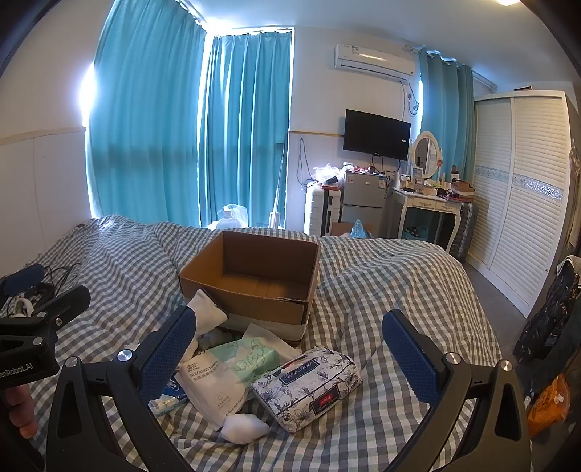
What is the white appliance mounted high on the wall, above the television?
It is a wall-mounted air conditioner.
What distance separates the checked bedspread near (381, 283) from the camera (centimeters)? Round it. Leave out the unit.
44
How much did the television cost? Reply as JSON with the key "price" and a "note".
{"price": null, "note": "The photo can't show what the television cost."}
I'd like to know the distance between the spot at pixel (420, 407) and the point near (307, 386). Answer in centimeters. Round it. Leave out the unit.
13
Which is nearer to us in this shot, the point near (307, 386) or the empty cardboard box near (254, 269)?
point near (307, 386)
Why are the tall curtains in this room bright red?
The curtains aren't red; they are teal blue.
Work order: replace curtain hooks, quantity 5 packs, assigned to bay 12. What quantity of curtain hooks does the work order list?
5 packs
